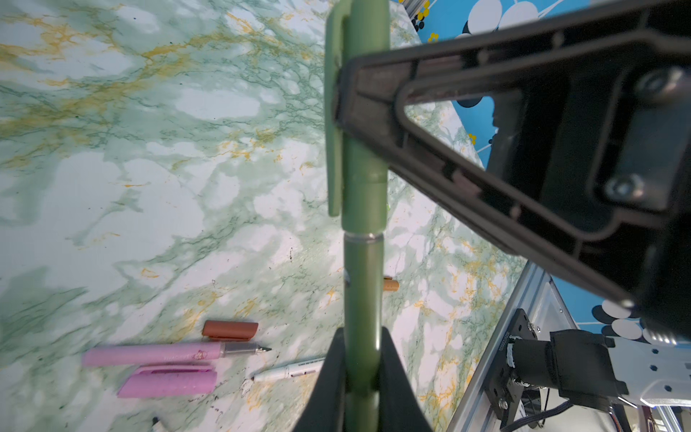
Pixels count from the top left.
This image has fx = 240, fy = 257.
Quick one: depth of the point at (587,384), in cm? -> Roughly 31.6 centimetres.
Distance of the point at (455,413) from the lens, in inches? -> Roughly 12.8 inches.
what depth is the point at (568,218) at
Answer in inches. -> Roughly 2.4 inches.
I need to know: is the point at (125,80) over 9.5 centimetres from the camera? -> Yes.
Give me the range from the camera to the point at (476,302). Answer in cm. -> Roughly 42.5 centimetres.
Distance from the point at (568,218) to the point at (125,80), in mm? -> Roughly 336 millimetres.
